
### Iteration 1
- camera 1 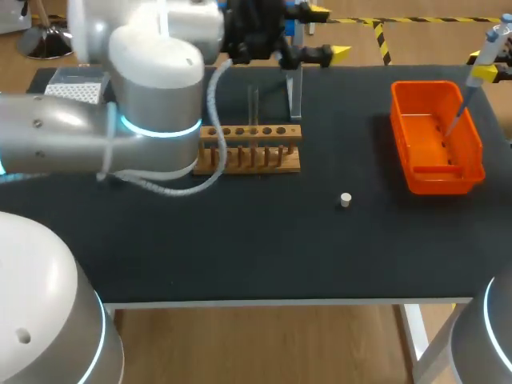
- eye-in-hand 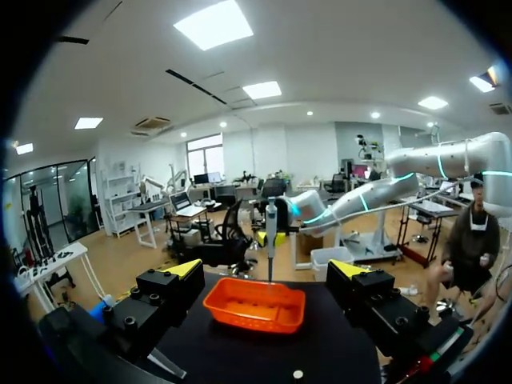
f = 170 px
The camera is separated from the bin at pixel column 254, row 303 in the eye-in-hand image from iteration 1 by 0.5 meters.
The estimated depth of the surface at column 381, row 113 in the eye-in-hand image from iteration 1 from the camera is 3.3 meters.

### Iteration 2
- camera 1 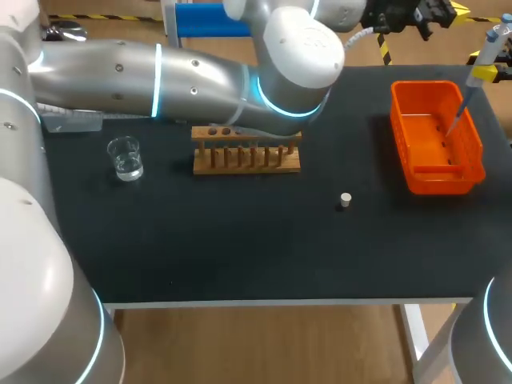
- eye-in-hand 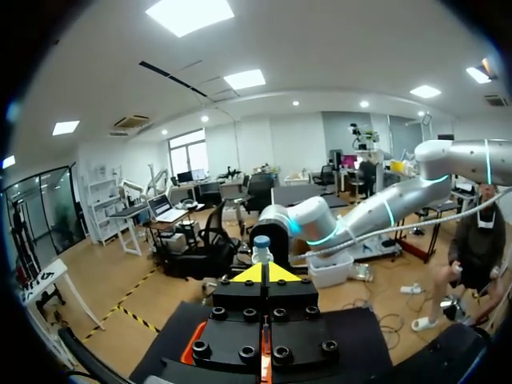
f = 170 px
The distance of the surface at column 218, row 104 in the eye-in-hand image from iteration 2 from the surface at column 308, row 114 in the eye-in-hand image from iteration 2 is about 2.7 meters.
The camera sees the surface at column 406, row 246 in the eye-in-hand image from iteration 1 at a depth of 1.7 meters.

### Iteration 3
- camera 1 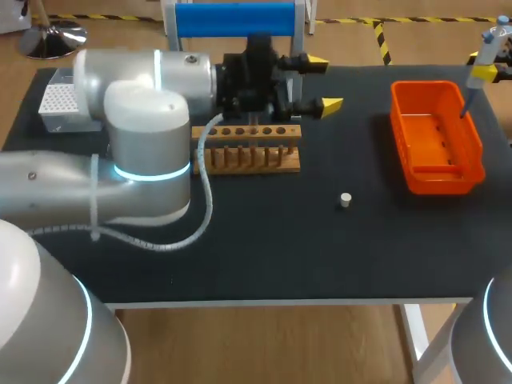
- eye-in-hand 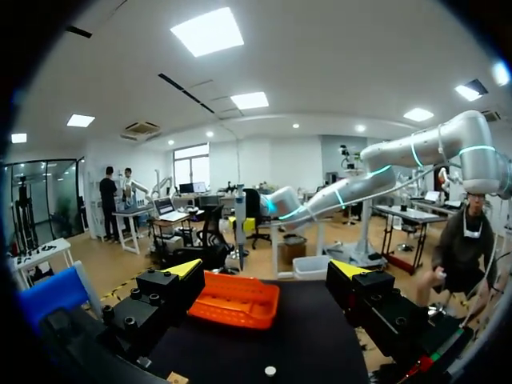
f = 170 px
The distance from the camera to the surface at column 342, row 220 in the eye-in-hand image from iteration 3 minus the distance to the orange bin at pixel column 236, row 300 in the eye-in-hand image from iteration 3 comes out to 3.7 meters.
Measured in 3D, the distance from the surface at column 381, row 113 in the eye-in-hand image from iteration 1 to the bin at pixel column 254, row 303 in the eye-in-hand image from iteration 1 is 4.9 meters.
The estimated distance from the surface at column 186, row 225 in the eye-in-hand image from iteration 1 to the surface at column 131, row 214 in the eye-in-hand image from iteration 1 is 2.2 meters.
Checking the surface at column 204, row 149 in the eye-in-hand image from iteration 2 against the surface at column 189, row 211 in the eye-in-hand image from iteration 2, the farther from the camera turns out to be the surface at column 204, row 149 in the eye-in-hand image from iteration 2.
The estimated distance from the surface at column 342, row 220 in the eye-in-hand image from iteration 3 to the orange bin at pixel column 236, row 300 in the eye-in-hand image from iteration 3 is 4.3 meters.
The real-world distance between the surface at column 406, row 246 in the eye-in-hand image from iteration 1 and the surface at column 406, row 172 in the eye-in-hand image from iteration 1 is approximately 2.2 meters.
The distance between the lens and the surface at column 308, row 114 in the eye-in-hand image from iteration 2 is 4.4 meters.
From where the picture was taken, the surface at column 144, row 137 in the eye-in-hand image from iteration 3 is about 3.6 meters away.
